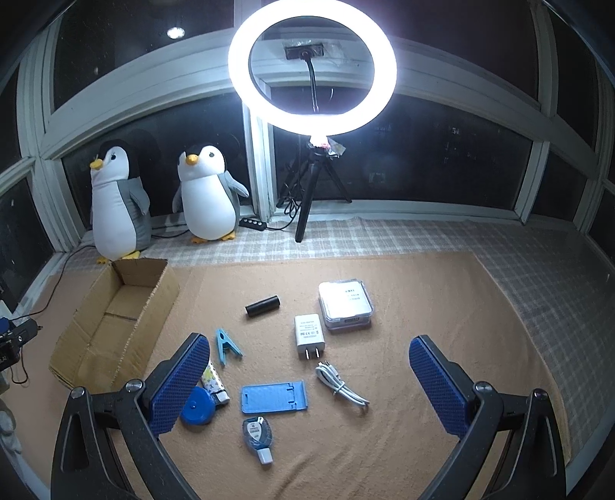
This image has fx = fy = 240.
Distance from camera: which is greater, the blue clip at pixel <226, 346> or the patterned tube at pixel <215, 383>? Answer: The blue clip
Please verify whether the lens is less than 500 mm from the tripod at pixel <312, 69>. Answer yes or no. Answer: Yes
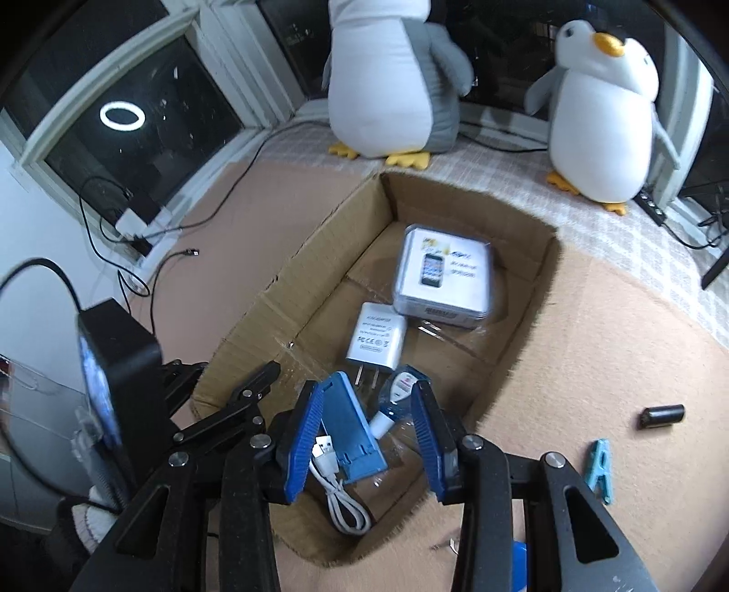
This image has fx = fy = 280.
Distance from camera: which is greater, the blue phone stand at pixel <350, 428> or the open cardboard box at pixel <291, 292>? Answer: The open cardboard box
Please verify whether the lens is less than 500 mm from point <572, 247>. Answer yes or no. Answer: Yes
